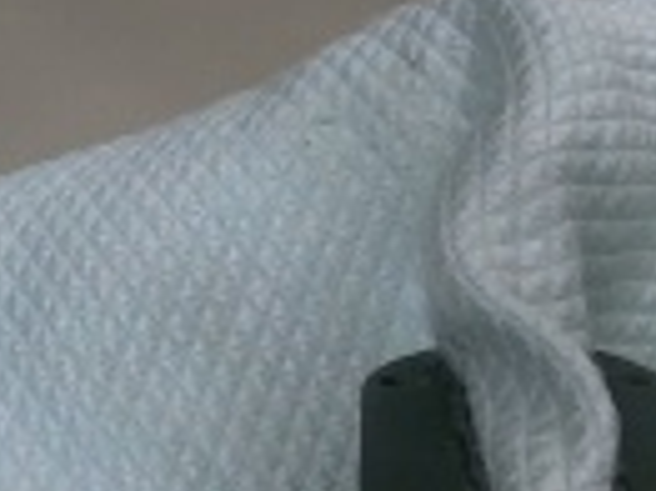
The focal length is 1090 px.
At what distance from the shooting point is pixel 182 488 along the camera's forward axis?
0.427ft

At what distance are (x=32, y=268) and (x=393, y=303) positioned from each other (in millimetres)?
53

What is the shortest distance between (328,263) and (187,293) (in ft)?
0.064

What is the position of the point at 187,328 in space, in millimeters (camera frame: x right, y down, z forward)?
(-17, 11, 138)

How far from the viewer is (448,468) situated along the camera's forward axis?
0.273ft

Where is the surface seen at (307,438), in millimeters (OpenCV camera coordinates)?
(-2, 23, 126)

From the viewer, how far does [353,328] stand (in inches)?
5.05

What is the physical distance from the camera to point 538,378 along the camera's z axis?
0.288 feet

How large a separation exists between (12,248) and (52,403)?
1.02 inches

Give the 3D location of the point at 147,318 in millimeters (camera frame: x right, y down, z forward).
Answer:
(-23, 10, 140)

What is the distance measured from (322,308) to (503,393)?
0.045 m

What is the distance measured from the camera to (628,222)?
0.111 metres

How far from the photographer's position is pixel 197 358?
0.136 m

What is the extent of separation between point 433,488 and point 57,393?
0.240 feet

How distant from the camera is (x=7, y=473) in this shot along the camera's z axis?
137mm

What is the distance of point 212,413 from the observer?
0.133 metres

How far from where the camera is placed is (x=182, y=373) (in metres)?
0.136
